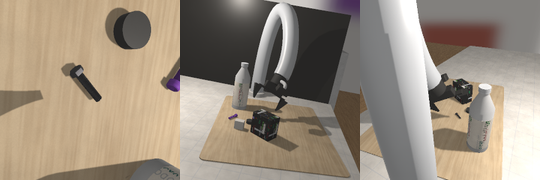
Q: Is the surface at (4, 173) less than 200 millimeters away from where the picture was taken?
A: yes
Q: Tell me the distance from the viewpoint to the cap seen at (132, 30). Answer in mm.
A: 142 millimeters
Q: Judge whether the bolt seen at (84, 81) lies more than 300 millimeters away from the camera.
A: no
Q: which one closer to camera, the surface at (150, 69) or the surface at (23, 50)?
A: the surface at (23, 50)
